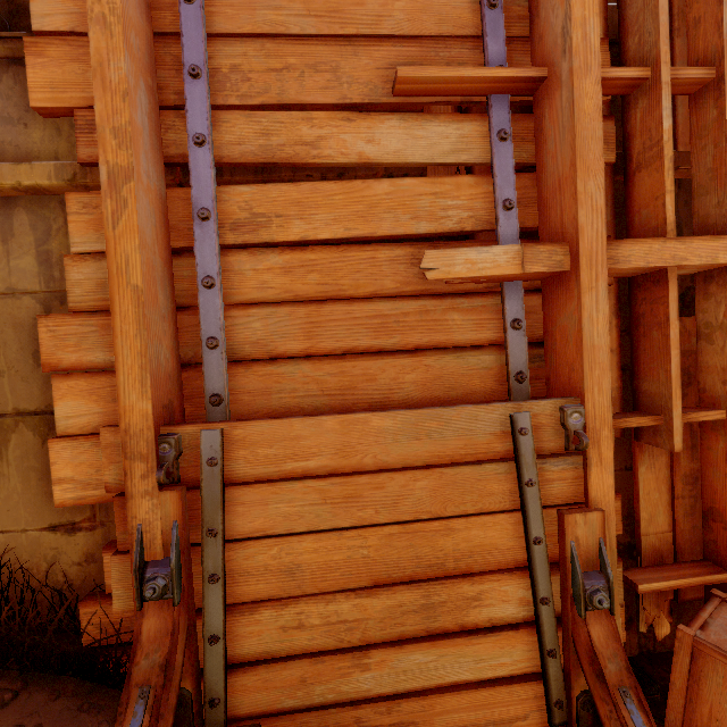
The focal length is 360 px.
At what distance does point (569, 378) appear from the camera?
177cm

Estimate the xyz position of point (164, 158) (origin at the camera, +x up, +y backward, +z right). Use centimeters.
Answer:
(99, -176, -97)

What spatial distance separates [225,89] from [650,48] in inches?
83.6

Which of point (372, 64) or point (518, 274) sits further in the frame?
point (372, 64)

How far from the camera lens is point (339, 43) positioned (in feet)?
5.98

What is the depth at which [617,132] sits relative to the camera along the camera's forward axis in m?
2.13

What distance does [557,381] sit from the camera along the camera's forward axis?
187cm

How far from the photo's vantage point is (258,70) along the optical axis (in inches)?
70.5

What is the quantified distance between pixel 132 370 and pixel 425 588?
1592 mm

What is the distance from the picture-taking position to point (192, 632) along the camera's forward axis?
1.53m

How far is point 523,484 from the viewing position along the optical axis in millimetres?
1668

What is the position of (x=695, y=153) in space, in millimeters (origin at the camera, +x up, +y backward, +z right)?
(1141, -1979, 1808)

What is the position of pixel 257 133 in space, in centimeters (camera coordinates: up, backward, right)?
(114, -180, -53)

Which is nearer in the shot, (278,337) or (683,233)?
(278,337)

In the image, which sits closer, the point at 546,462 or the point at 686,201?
the point at 546,462

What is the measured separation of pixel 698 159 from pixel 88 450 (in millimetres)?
3512

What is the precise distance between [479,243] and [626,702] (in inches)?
82.5

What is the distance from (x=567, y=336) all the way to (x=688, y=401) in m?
1.01

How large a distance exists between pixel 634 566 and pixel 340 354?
221 centimetres

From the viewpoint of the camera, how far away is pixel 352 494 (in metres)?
1.62

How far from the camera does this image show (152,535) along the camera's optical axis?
149 centimetres
